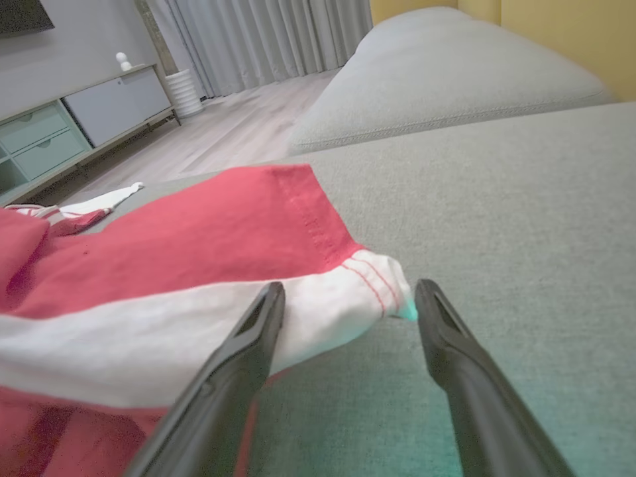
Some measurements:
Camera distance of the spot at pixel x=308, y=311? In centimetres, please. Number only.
10.6

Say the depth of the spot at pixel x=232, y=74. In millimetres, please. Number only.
3754

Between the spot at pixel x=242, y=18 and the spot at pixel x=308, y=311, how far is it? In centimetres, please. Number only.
407.3

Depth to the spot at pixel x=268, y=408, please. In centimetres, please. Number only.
14.1

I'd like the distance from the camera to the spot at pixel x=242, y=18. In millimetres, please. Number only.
3444

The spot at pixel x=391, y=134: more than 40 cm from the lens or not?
yep

